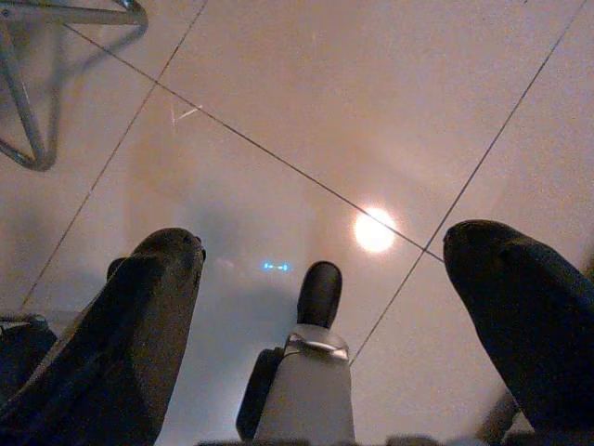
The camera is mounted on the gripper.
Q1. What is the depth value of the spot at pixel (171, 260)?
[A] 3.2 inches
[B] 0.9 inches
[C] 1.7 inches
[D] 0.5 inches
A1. [A]

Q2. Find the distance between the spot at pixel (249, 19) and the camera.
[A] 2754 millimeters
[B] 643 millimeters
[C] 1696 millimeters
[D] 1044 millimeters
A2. [B]

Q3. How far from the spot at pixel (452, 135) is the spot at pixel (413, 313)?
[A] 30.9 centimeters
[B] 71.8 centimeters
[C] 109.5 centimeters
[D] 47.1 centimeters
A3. [A]

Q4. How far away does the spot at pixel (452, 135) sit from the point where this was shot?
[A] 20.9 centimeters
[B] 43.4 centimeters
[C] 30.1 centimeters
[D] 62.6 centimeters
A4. [D]

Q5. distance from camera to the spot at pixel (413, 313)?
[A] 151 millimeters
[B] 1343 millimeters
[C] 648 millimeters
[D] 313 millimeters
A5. [C]

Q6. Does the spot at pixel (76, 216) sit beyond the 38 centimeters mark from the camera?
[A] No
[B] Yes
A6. [B]

